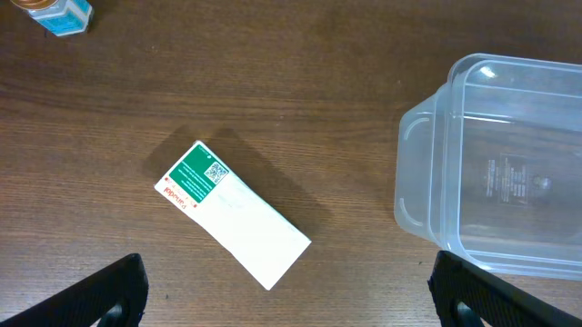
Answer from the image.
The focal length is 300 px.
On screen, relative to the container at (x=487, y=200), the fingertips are lower.
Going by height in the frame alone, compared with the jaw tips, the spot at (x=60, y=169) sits higher.
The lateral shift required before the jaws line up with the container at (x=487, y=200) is 0.185 meters right.
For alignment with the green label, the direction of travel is left.
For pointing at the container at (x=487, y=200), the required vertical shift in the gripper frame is down.
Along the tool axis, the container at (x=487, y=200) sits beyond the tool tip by 0.164 meters.
